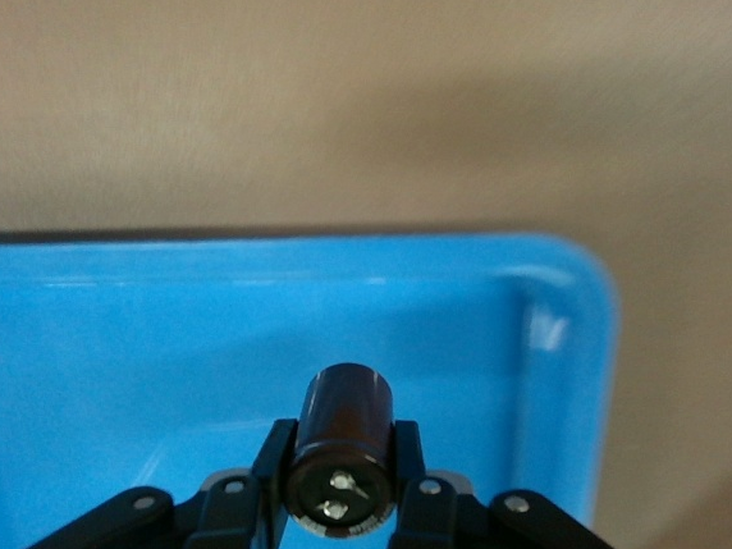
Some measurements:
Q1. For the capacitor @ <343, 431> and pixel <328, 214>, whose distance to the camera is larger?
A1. pixel <328, 214>

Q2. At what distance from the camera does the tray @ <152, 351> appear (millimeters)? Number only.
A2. 223

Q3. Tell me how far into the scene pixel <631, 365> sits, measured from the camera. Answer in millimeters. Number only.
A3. 224

